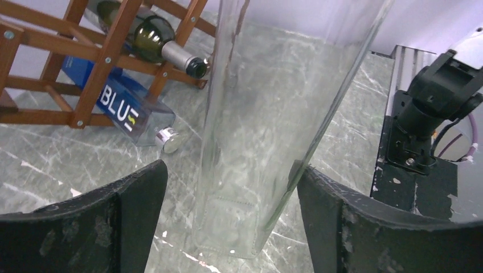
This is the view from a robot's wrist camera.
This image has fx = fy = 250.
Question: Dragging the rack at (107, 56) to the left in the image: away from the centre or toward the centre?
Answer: away from the centre

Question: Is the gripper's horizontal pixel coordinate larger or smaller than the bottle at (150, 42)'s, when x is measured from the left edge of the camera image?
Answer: larger

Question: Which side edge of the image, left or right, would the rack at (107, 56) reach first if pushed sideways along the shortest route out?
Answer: left

